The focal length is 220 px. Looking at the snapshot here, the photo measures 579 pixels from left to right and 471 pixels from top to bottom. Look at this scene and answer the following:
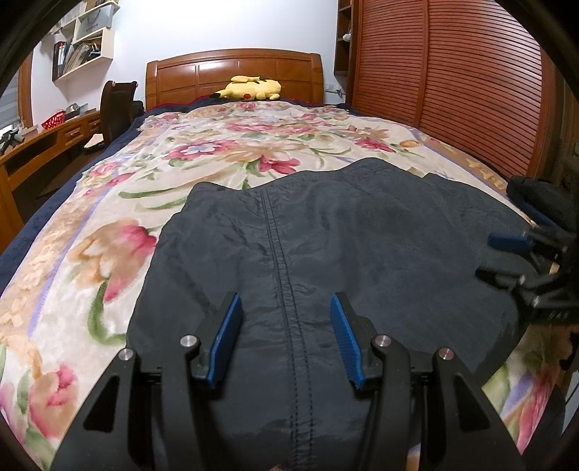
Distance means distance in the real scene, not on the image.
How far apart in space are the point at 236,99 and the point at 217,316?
1596 mm

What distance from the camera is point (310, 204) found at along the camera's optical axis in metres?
0.227

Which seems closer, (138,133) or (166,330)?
(166,330)

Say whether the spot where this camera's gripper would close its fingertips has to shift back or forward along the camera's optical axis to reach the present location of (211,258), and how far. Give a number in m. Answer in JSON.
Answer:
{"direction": "forward", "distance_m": 0.029}

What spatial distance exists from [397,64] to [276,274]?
1.464 meters

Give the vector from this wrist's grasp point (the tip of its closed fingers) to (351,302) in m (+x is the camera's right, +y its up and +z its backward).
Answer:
(0.041, -0.005, -0.006)

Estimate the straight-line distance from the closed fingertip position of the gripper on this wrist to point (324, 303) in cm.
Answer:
2.3

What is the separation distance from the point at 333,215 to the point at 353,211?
0.073ft

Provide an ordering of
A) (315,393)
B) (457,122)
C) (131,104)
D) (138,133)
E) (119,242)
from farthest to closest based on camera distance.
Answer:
1. (131,104)
2. (138,133)
3. (457,122)
4. (119,242)
5. (315,393)

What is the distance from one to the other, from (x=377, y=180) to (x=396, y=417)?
274mm

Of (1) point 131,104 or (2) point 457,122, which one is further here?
(1) point 131,104

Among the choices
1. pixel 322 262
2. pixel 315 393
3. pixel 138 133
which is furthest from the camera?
pixel 138 133

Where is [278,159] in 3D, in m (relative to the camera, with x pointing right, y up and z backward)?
(-0.021, 0.178, -0.465)

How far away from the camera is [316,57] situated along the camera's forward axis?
56.76 inches

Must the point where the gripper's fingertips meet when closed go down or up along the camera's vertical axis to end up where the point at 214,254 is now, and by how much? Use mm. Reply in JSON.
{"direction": "up", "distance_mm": 25}

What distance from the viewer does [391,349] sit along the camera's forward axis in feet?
0.223

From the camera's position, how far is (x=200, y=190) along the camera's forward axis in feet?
0.894

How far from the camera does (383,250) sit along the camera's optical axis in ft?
0.573

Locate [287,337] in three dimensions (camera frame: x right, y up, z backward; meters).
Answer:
(0.000, -0.052, -0.111)

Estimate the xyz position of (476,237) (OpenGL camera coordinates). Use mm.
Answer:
(231, 4, -199)

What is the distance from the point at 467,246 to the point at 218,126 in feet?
3.038

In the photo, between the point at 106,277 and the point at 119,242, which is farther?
the point at 119,242

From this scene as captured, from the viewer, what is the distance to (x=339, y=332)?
0.099m

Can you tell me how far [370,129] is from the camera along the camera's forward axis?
2.694ft

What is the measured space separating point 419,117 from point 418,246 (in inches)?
44.64

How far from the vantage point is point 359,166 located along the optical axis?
308 mm

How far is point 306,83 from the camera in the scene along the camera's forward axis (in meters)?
1.531
